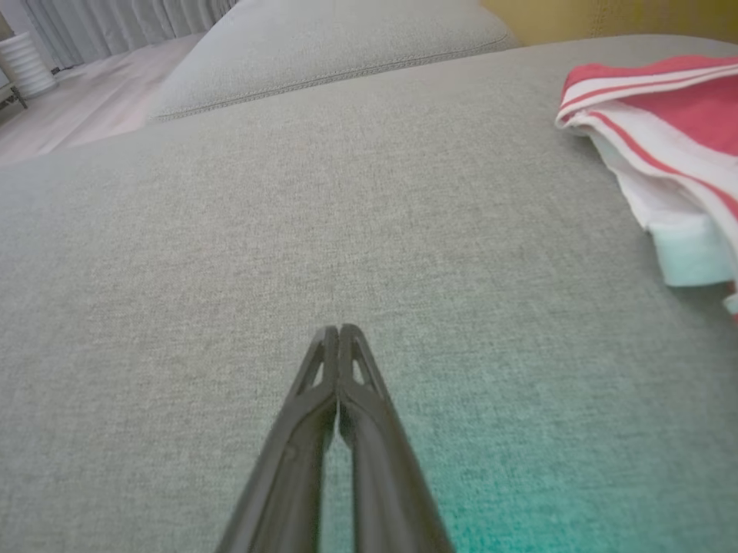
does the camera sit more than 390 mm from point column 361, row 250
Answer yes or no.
no

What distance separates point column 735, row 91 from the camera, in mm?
approximately 151 mm

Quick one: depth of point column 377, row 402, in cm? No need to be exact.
approximately 7 cm

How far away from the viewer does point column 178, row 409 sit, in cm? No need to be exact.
approximately 12 cm

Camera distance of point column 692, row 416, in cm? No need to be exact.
approximately 11 cm

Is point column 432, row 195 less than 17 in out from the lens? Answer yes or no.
yes

